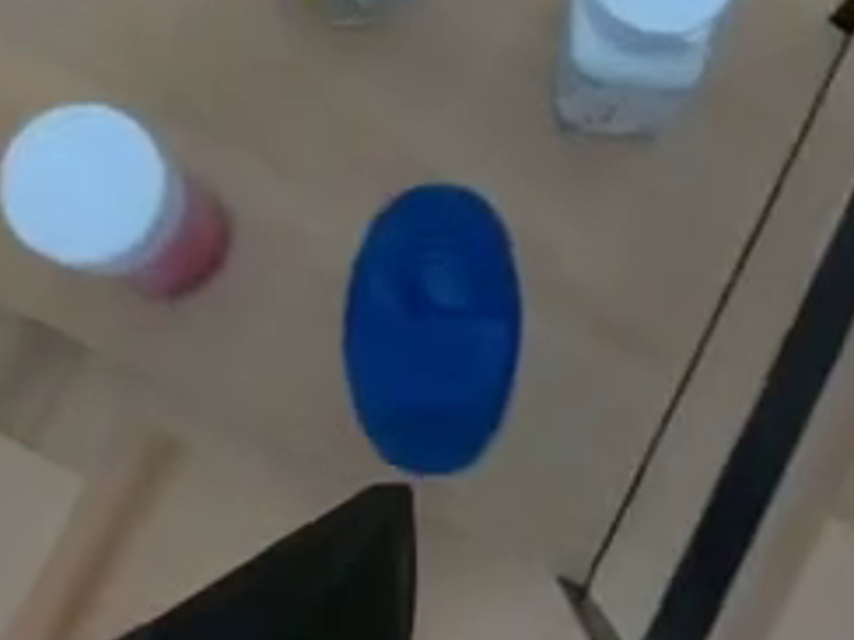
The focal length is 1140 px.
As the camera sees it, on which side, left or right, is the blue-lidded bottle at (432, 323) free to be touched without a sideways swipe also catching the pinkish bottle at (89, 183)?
right
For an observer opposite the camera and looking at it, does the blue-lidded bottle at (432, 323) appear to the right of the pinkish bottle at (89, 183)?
no
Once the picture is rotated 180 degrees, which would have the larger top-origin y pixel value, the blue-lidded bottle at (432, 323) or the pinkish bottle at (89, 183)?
the pinkish bottle
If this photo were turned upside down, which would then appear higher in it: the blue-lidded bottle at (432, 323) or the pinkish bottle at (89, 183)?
the blue-lidded bottle
